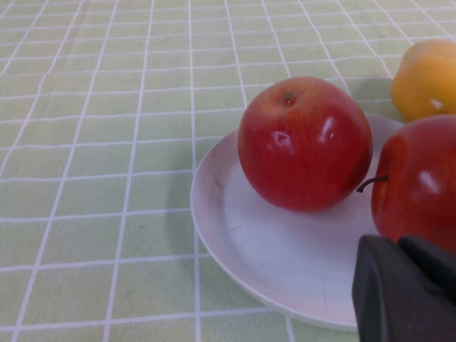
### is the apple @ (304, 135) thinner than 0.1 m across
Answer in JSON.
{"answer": true}

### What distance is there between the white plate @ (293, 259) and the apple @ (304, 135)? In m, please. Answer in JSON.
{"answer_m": 0.08}

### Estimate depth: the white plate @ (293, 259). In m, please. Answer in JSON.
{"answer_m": 0.25}

